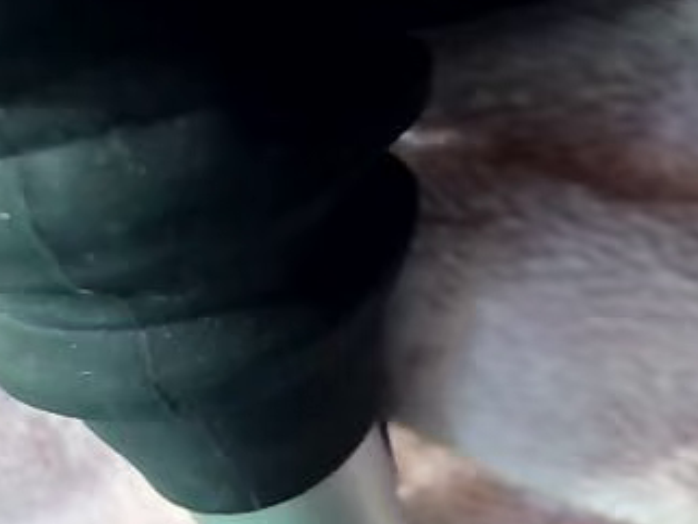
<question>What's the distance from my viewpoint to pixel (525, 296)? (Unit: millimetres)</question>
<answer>71 mm</answer>
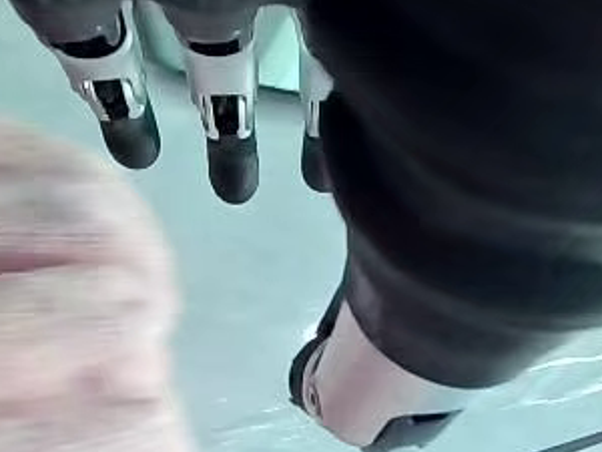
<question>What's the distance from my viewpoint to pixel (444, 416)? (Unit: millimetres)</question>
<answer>101 mm</answer>
